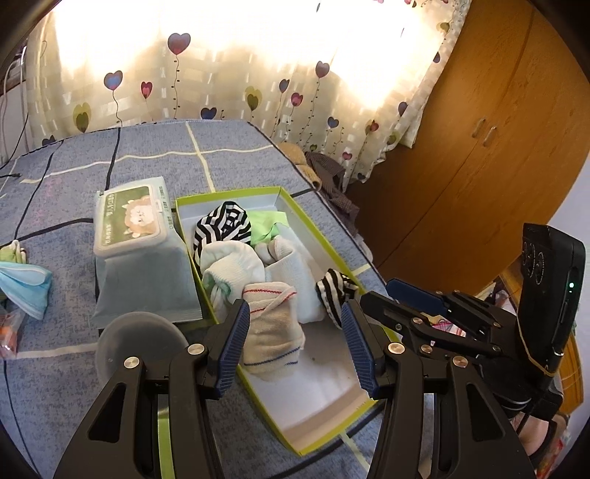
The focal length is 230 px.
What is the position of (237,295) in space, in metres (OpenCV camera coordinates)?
(-0.045, 0.038, 0.175)

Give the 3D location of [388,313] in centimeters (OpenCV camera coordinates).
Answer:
(6.5, 4.5, 14.1)

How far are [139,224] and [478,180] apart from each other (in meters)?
0.956

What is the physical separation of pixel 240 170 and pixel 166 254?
0.253 m

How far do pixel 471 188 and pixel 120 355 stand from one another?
0.992m

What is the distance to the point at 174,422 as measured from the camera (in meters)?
0.041

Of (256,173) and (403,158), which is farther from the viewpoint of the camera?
(403,158)

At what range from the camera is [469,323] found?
0.441 feet

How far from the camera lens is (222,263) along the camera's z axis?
18.3 centimetres

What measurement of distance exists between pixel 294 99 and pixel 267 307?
0.694 meters

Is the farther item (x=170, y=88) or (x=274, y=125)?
(x=274, y=125)

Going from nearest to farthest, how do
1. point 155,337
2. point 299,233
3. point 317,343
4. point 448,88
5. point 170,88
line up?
point 155,337 → point 317,343 → point 299,233 → point 170,88 → point 448,88

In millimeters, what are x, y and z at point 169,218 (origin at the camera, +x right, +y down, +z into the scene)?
(-106, -25, 174)

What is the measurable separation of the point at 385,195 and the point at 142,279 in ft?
3.297

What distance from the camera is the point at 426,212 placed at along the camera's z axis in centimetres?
82.3

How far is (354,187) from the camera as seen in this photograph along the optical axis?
1056 mm

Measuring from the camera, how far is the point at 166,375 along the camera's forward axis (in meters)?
0.063

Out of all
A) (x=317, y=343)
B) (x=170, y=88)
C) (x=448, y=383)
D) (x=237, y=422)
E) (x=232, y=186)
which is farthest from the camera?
(x=170, y=88)

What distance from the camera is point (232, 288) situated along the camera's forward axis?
0.563 ft

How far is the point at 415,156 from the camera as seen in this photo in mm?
798

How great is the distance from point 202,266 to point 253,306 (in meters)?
0.067

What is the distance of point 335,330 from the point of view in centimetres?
23.1
